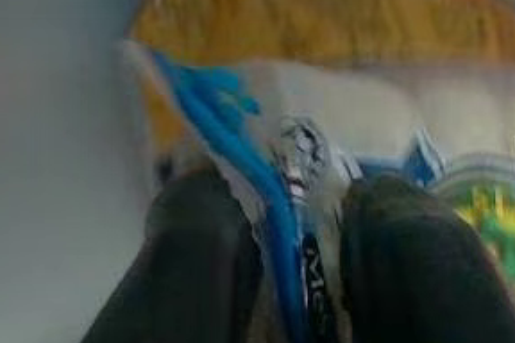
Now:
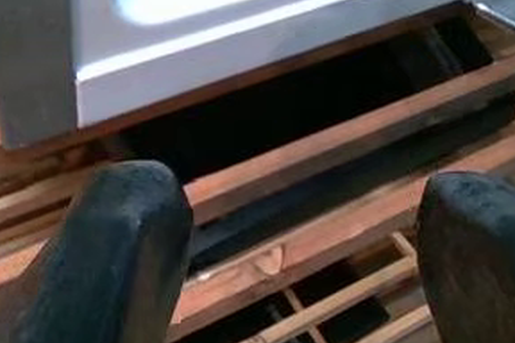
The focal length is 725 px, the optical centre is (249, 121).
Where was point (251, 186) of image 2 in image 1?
out of view
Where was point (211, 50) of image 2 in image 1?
out of view
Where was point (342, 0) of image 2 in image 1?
out of view
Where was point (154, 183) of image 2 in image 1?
on the gripper
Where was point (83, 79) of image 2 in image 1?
out of view
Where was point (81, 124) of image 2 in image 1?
out of view
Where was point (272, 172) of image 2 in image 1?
out of view
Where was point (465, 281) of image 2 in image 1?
on the gripper
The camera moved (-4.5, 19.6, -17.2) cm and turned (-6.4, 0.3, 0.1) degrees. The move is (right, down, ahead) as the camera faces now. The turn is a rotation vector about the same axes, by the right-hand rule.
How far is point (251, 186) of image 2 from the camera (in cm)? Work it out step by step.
Same point in image 1: out of view, so can't triangulate
Estimated depth ≈ 22.5 cm
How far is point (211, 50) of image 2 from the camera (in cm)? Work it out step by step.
Same point in image 1: out of view, so can't triangulate
Estimated depth ≈ 22.2 cm
